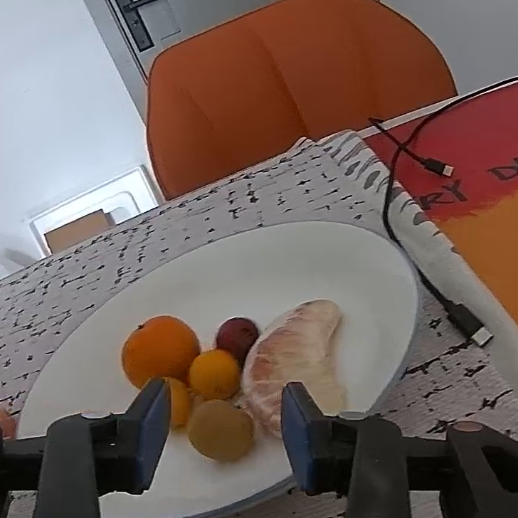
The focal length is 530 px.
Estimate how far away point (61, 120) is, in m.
1.712
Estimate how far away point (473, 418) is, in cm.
18.6
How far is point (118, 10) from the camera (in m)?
1.555
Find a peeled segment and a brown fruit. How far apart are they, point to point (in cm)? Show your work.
Peeled segment: pixel (297, 352), depth ≈ 23.9 cm
Brown fruit: pixel (221, 429), depth ≈ 21.1 cm
Difference across the image ≈ 4.4 cm
Depth difference = 23.9 - 21.1 = 2.8 cm
Total distance = √(difference across the image² + depth difference²) = √(4.4² + 2.8²) = 5.2 cm
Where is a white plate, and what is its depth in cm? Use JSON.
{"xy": [257, 275], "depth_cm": 31.5}
